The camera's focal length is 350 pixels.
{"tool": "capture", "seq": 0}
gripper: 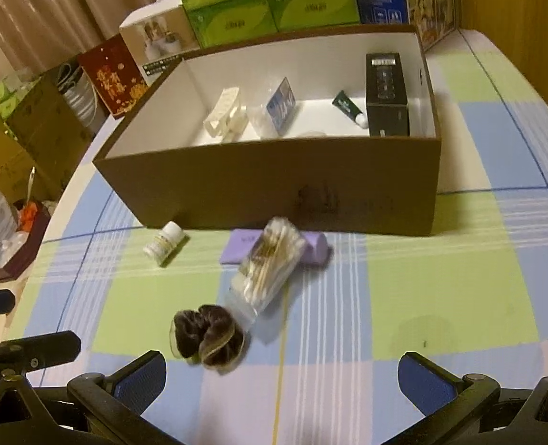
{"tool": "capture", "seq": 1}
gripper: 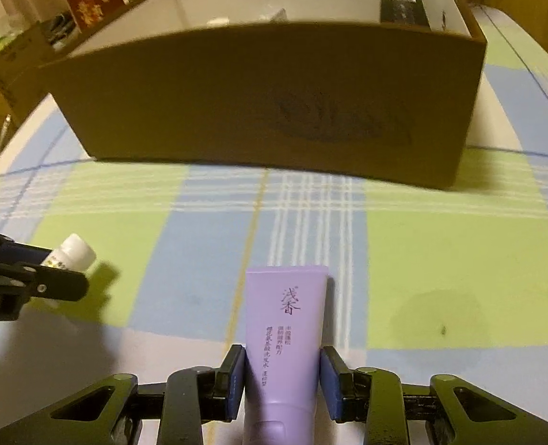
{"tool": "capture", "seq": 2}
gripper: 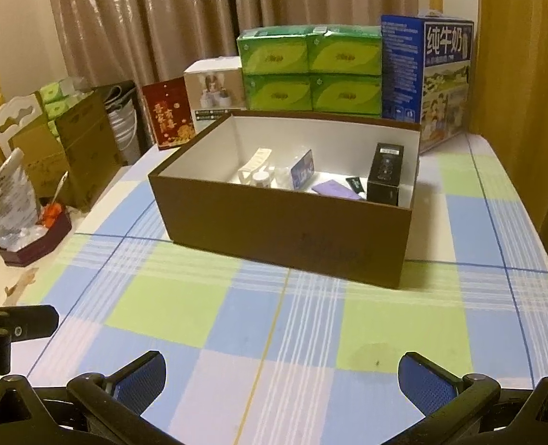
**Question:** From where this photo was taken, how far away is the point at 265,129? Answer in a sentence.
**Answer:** The depth of the point at 265,129 is 63.4 cm.

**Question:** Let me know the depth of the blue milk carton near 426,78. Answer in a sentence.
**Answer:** Looking through the camera, the blue milk carton near 426,78 is about 57.8 cm away.

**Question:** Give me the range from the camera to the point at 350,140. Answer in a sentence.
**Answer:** The point at 350,140 is at a depth of 58.0 cm.

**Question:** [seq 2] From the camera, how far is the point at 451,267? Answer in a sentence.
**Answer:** From where the picture was taken, the point at 451,267 is about 42.9 cm away.

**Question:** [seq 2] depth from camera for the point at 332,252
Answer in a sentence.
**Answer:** The distance from the camera to the point at 332,252 is 41.6 cm.

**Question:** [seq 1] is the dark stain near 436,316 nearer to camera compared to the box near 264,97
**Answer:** Yes.

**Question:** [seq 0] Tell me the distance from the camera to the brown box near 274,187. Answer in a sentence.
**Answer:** The range from the camera to the brown box near 274,187 is 32.1 cm.

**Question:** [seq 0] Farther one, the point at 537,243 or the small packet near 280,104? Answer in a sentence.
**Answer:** For the point at 537,243 versus the small packet near 280,104, the deeper object is the small packet near 280,104.

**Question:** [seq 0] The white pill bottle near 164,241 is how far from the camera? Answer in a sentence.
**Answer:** Relative to the camera, the white pill bottle near 164,241 sits at a depth of 38.1 cm.

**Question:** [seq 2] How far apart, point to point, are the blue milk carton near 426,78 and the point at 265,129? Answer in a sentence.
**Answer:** The distance of the blue milk carton near 426,78 from the point at 265,129 is about 31.6 cm.

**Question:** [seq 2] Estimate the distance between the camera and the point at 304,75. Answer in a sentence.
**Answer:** The depth of the point at 304,75 is 64.2 cm.

